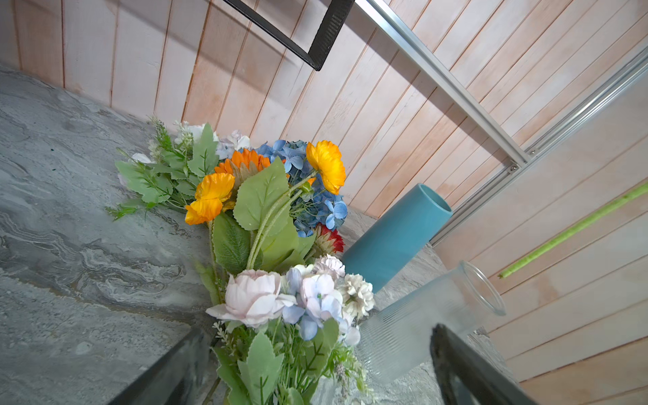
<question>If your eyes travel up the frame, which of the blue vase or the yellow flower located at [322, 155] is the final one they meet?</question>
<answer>the yellow flower</answer>
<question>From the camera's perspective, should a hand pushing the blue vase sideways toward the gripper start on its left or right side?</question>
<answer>right</answer>
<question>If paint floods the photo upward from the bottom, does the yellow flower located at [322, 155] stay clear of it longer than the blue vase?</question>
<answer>yes</answer>
